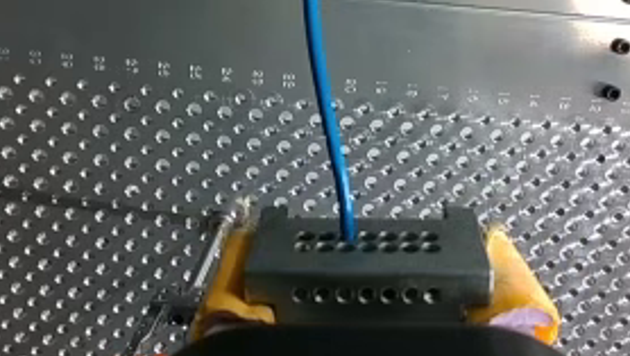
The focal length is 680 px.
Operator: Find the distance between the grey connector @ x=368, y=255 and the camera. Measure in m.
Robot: Looks like 0.117 m.
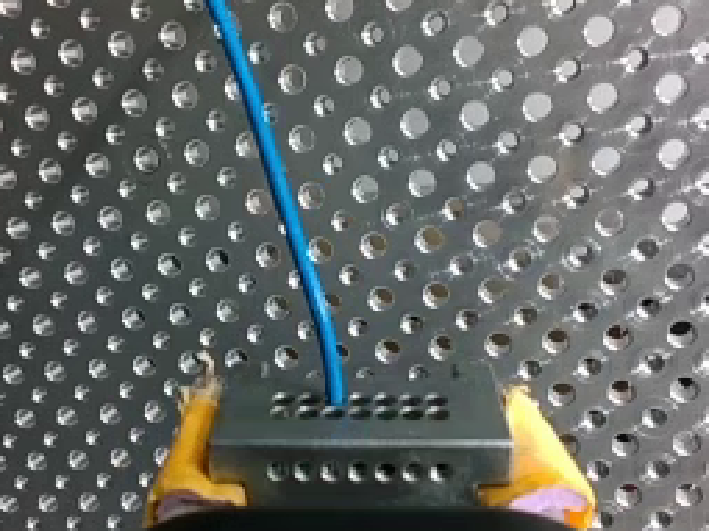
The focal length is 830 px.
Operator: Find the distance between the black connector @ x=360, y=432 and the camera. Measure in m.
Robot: Looks like 0.110 m.
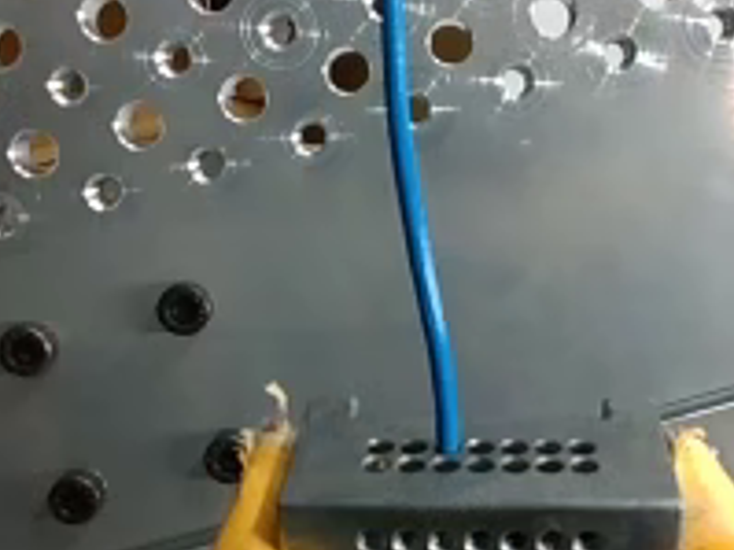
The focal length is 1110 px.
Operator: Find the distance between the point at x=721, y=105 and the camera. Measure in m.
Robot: Looks like 0.208 m.
